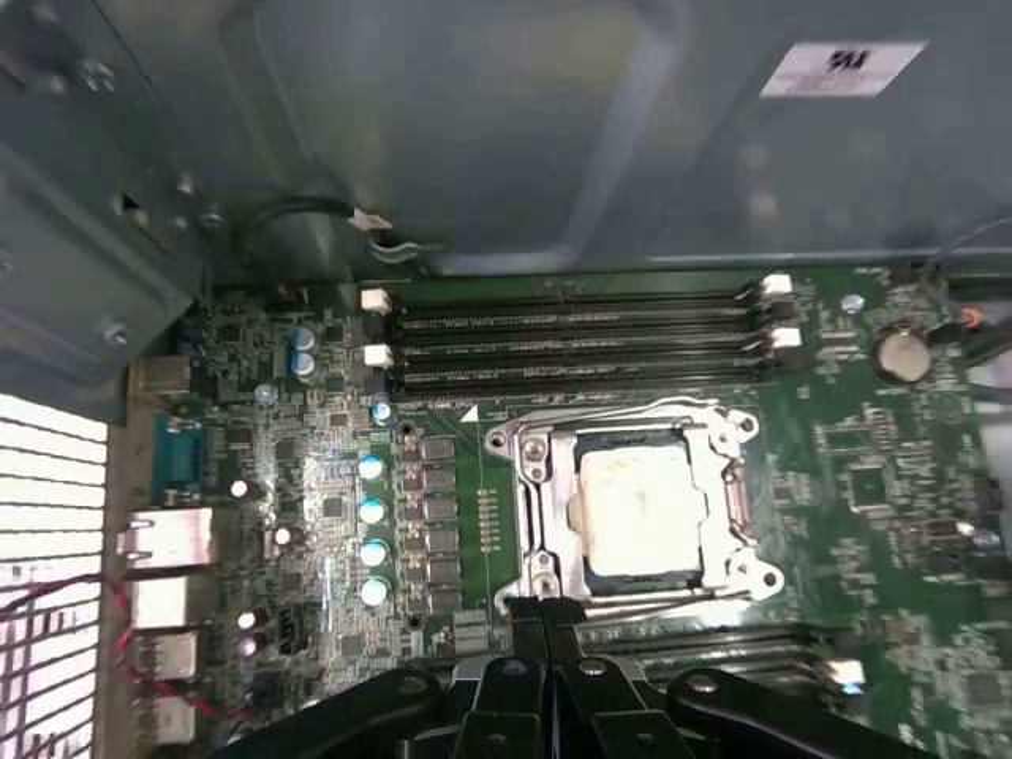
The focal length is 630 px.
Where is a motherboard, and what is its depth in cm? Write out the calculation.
Pixel: (732, 459)
Endpoints: (135, 512), (1000, 512)
Size in pixels = 1000 − 135 = 865 px
Physical size ≈ 30.7 cm
Distance = focal length × physical size ÷ size in pixels = 630 × 30.7 ÷ 865 = 22.4 cm
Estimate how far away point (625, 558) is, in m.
0.214
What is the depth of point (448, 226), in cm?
21.0
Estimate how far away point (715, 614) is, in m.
0.218
